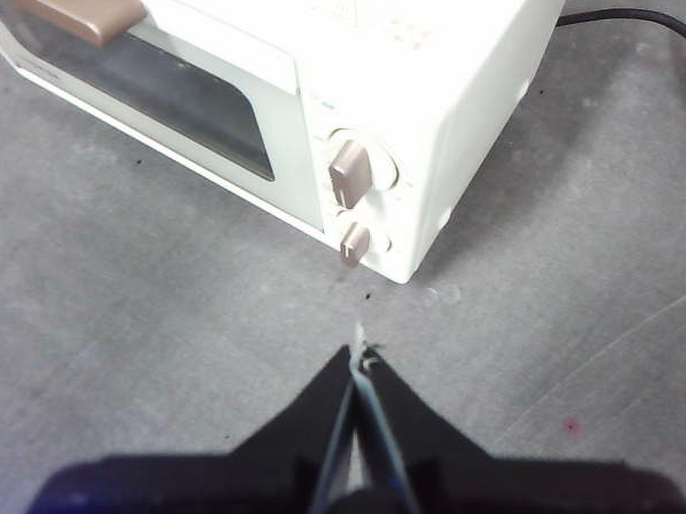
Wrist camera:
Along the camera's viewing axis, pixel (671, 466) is 317 mm out.
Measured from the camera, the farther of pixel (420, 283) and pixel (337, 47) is pixel (420, 283).
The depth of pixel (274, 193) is 337 mm.
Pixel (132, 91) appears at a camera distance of 338 mm.
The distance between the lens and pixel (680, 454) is 320 mm.
